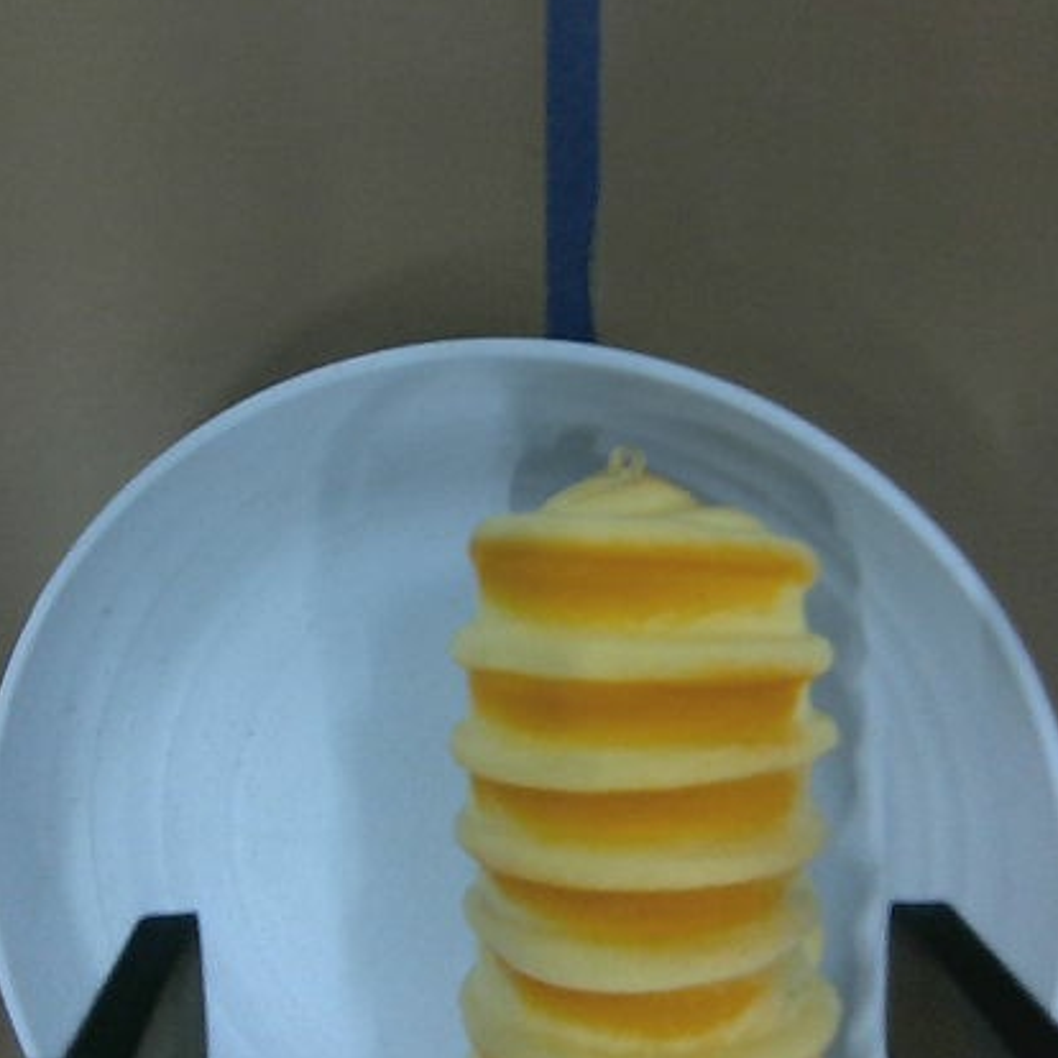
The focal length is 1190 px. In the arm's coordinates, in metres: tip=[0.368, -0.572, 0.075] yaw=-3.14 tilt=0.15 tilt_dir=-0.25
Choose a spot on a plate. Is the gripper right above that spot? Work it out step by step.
Plate: pixel (231, 701)
Where the gripper would land: (553, 850)
Gap right in the image ≈ -0.068 m
Gap up in the image ≈ 0.014 m
Image right, in the arm's axes = (cos(yaw), sin(yaw)) = (cos(-3.14), sin(-3.14)) = (-1.000, -0.002)
Image up, in the arm's axes = (-sin(yaw), cos(yaw)) = (0.002, -1.000)
Move = gap right · image right + gap up · image up = -0.068 · (-1.000, -0.002) + 0.014 · (0.002, -1.000) = (0.068, -0.014) m
Goal = tip + move = (0.368, -0.572) + (0.068, -0.014) = (0.436, -0.586) m
Distance to move = √(0.068² + (-0.014)²) = 0.069 m
Lined up (within 0.02 m)? 0.069 ≥ 0.02, so no
